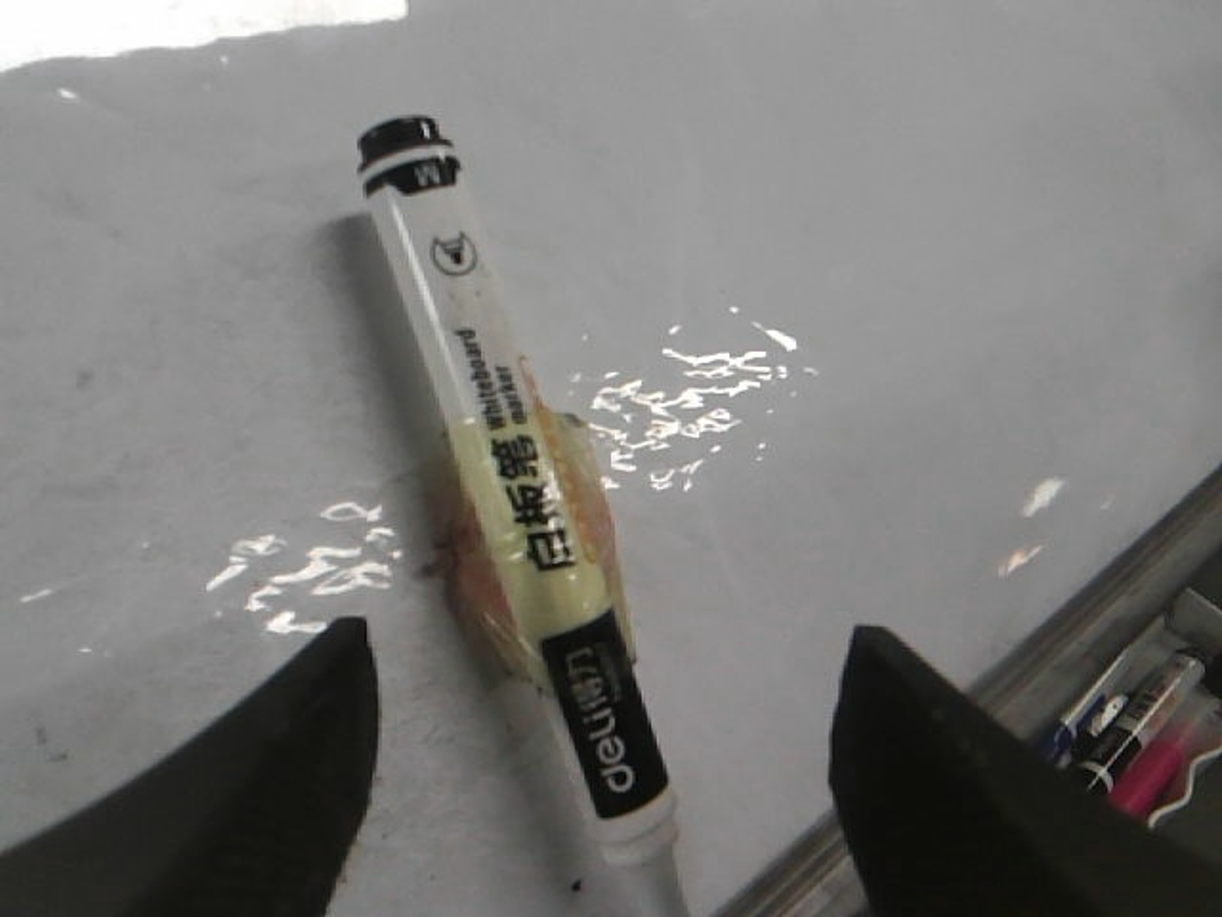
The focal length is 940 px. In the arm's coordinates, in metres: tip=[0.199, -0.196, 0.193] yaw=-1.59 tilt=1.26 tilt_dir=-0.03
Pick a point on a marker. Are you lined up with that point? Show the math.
Marker: pixel (566, 644)
Spot straight below the gripper: (584, 850)
Offset right in the picture ≈ -0.005 m
Offset up in the picture ≈ 0.017 m
Picture right, in the arm's axes = (cos(yaw), sin(yaw)) = (cos(-1.59), sin(-1.59)) = (-0.019, -1.000)
Picture up, in the arm's axes = (-sin(yaw), cos(yaw)) = (1.000, -0.019)
Move = offset right * picture right + offset up * picture up = -0.005 * (-0.019, -1.000) + 0.017 * (1.000, -0.019) = (0.017, 0.005) m
Goal = tip + move = (0.199, -0.196) + (0.017, 0.005) = (0.216, -0.191) m
Length of the move = sqrt(0.017^2 + 0.005^2) = 0.018 m
Lined up (within 0.02 m)? 0.018 < 0.02, so yes
